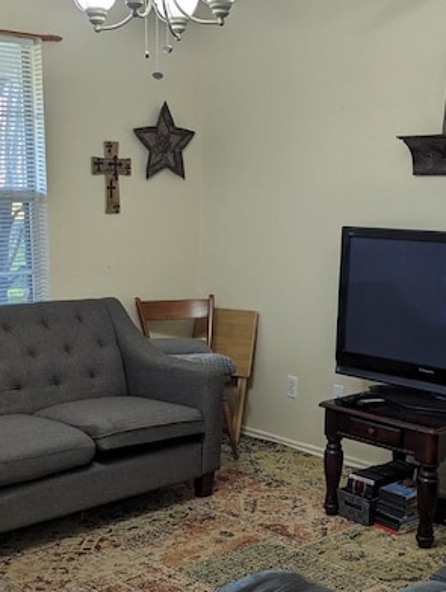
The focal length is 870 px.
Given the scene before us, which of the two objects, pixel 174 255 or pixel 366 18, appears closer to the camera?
pixel 366 18

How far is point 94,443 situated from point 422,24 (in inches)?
96.1

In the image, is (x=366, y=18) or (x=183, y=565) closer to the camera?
(x=183, y=565)

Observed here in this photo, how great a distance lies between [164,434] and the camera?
388cm

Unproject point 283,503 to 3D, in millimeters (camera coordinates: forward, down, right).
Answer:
(4033, 985, 286)

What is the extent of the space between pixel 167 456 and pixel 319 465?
41.1 inches

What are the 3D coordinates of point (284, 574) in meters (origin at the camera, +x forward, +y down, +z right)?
(1.87, 0.62, 0.14)

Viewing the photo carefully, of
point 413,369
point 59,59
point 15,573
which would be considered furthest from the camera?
point 59,59

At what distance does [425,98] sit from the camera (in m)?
4.14

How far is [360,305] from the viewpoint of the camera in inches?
162

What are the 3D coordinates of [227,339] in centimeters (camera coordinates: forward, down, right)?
(514, 26, 3)

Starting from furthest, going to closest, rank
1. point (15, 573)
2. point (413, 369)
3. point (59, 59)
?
point (59, 59) > point (413, 369) > point (15, 573)

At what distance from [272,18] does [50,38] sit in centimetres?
119

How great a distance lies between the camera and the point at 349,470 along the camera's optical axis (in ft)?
14.7

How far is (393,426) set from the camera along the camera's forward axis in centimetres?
360

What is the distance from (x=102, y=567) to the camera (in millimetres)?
3351

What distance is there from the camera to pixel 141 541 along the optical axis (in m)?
3.60

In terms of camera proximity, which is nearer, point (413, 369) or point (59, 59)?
point (413, 369)

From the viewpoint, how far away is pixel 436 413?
371 cm

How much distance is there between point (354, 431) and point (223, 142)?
2.11 m

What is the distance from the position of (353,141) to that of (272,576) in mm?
3020

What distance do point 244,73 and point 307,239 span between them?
1.03 m

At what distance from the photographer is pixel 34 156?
4.60 meters
